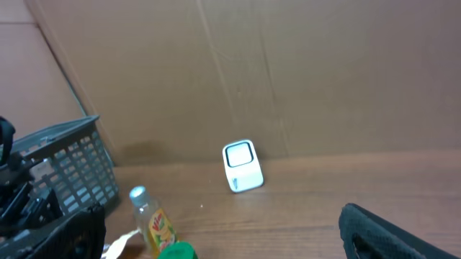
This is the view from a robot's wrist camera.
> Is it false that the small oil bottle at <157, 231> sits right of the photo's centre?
yes
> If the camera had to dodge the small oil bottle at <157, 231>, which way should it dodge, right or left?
right
